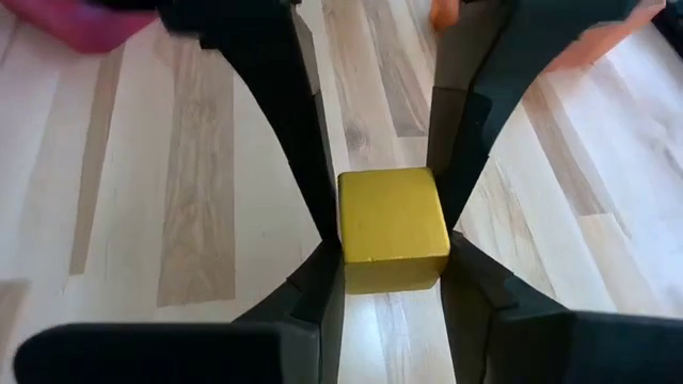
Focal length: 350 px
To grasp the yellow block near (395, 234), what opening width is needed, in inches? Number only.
1.1
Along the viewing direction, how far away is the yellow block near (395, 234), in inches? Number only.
3.8
